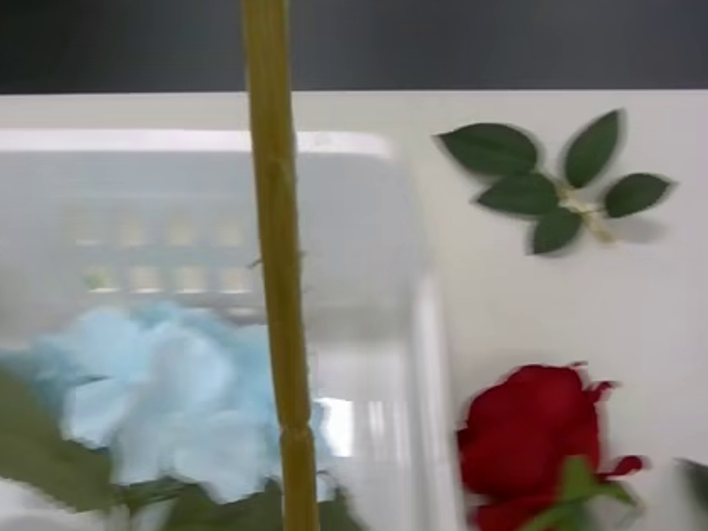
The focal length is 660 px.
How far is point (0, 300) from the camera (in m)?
0.369
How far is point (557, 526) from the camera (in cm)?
31.3
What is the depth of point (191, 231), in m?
0.335
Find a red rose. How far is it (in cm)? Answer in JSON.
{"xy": [516, 445], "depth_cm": 30.1}
